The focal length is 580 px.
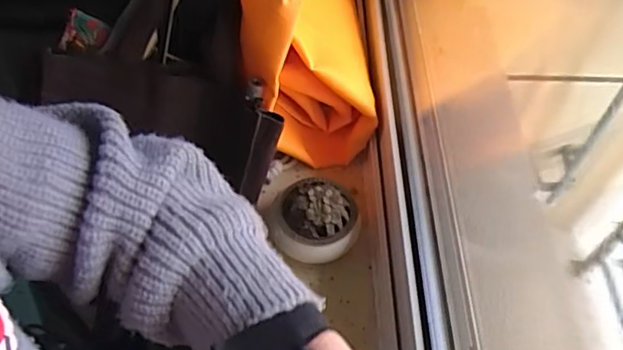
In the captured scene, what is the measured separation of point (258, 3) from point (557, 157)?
122.3 centimetres

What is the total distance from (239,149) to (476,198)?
10.41 inches

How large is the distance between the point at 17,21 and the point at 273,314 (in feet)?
1.449

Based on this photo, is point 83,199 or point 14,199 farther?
point 83,199

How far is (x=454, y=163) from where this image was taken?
0.669 meters

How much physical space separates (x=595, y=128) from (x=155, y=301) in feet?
4.311

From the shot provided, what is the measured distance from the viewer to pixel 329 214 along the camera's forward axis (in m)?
0.563

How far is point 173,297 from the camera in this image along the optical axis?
1.147 feet

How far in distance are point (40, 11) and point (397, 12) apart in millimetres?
391

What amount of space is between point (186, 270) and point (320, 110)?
35.4cm

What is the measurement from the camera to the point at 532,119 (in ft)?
4.606

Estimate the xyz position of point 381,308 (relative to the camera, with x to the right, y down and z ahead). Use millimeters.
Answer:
(70, 132, 579)

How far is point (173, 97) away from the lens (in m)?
0.566

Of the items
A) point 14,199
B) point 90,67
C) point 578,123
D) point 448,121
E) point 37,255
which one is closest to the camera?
point 14,199

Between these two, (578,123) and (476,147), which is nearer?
(476,147)

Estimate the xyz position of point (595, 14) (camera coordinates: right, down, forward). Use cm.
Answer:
(54.9, -31.0, 112.6)

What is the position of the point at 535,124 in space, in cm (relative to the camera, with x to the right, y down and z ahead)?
(54.2, -12.2, 141.4)

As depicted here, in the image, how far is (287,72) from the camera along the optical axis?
1.999ft

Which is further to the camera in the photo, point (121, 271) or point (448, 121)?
point (448, 121)

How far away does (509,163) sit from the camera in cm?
65.7

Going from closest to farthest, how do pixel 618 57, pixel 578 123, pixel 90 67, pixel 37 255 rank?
pixel 37 255 → pixel 90 67 → pixel 618 57 → pixel 578 123

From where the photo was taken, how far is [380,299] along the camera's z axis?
58.3 cm

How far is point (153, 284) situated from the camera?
0.338 m
